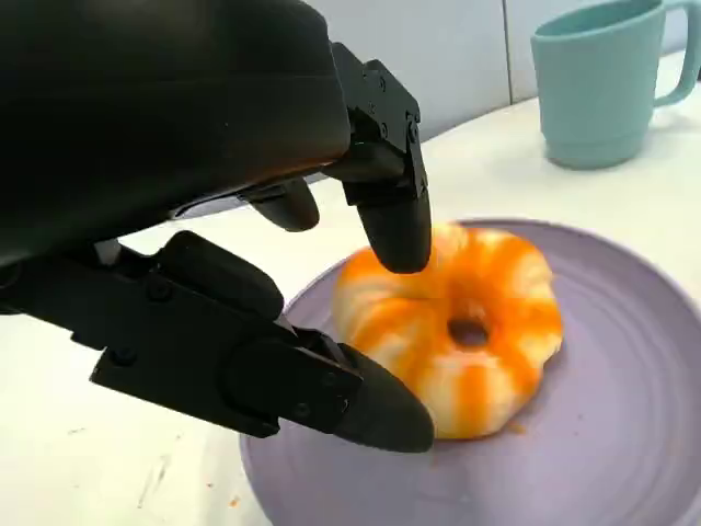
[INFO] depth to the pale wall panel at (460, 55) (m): 0.405
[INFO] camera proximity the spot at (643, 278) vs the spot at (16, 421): spot at (643, 278)
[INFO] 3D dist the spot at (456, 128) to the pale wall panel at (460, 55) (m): 0.070
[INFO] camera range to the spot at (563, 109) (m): 0.292
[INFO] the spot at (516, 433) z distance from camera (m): 0.174
